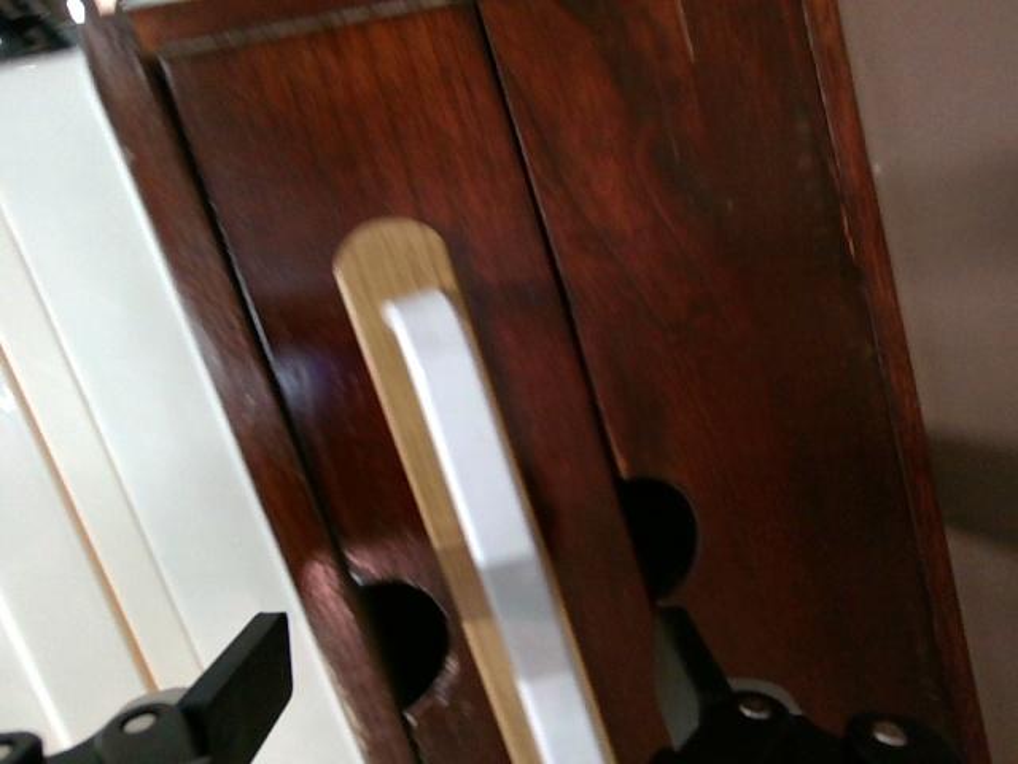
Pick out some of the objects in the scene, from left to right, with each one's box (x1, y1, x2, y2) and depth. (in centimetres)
- white cabinet: [0, 53, 359, 764], 15.4 cm
- dark brown wooden cabinet: [86, 0, 988, 764], 17.7 cm
- white door handle: [336, 220, 614, 764], 15.8 cm

